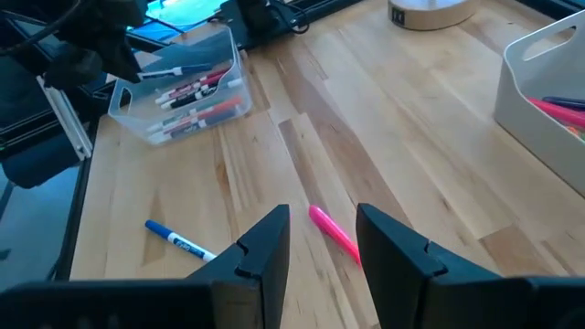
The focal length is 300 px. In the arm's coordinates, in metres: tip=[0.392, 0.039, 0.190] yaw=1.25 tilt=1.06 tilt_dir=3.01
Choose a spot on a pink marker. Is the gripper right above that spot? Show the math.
Pink marker: at (334, 232)
Going straight down, the gripper lands at: (381, 320)
Gap right in the picture ≈ -0.033 m
Gap up in the picture ≈ 0.082 m
Picture right, in the arm's axes = (cos(yaw), sin(yaw)) = (cos(1.25), sin(1.25)) = (0.315, 0.949)
Picture up, in the arm's axes = (-sin(yaw), cos(yaw)) = (-0.949, 0.315)
Move = gap right × picture right + gap up × picture up = -0.033 × (0.315, 0.949) + 0.082 × (-0.949, 0.315) = (-0.088, -0.005) m
Goal = tip + move = (0.392, 0.039) + (-0.088, -0.005) = (0.304, 0.034) m
Distance to move = √((-0.088)² + (-0.005)²) = 0.088 m
Lined up (within 0.02 m)? 0.088 ≥ 0.02, so no
